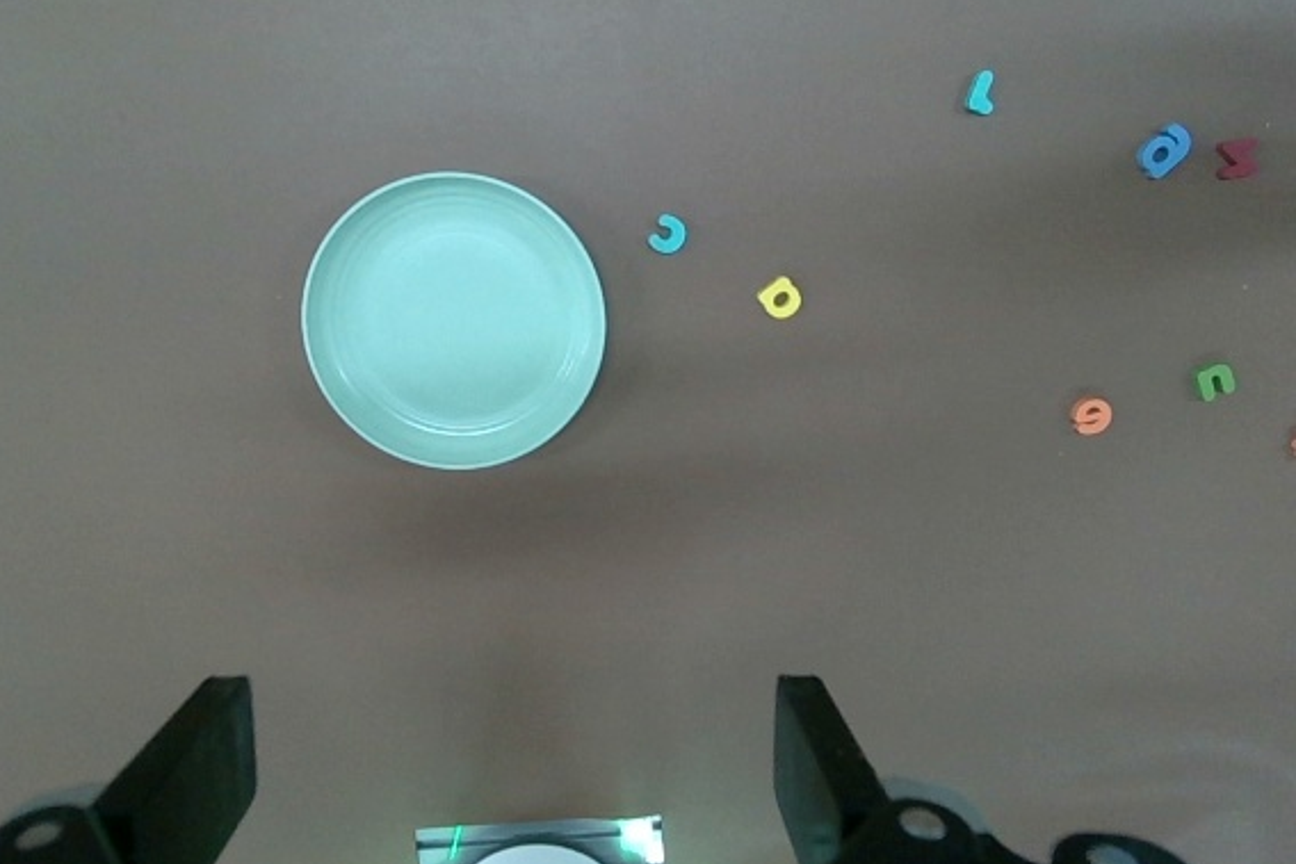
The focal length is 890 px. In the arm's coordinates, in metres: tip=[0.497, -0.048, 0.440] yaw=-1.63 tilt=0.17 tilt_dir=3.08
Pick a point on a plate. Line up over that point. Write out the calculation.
Plate: at (452, 292)
Going straight down, the gripper lands at: (557, 284)
Gap right in the picture ≈ -0.070 m
Gap up in the picture ≈ -0.005 m
Picture right, in the arm's axes = (cos(yaw), sin(yaw)) = (cos(-1.63), sin(-1.63)) = (-0.059, -0.998)
Picture up, in the arm's axes = (-sin(yaw), cos(yaw)) = (0.998, -0.059)
Move = gap right · picture right + gap up · picture up = -0.070 · (-0.059, -0.998) + (-0.005) · (0.998, -0.059) = (-0.001, 0.070) m
Target = tip + move = (0.497, -0.048) + (-0.001, 0.070) = (0.496, 0.022) m
Length of the move = √((-0.001)² + 0.070²) = 0.070 m
Lined up to begin with (within 0.02 m)? 0.070 ≥ 0.02, so no
